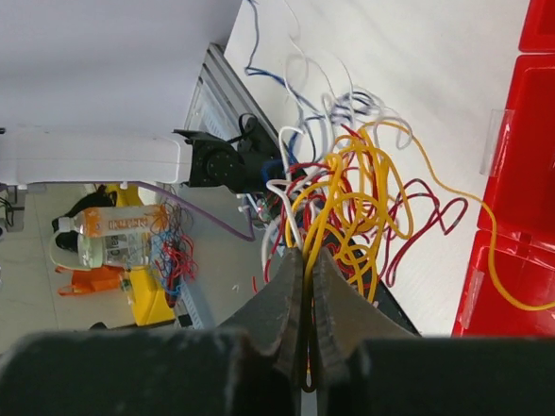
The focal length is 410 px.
Query: Farther one, the point at column 179, row 83 or the point at column 209, row 145?
Result: point at column 179, row 83
Query: Please compute the straight-line distance between the point at column 451, row 61 and the point at column 41, row 111. [millimeters]
Result: 675
Query: Estimate the depth separation of the point at column 41, row 111 relative to the point at column 308, row 145. [millimeters]
Result: 179
Query: Q: distance between the point at column 278, row 44 and the point at column 229, row 265? [millimeters]
Result: 387
Query: Which one is less deep in the scene, the point at column 451, row 61 or the point at column 278, row 44?
Result: point at column 451, row 61
Query: Measure the straight-line distance from the point at column 209, row 145 to the point at column 179, row 83. [millimeters]
Result: 325
Query: The point at column 229, row 265 is how far from the camera? [millimeters]
Result: 751
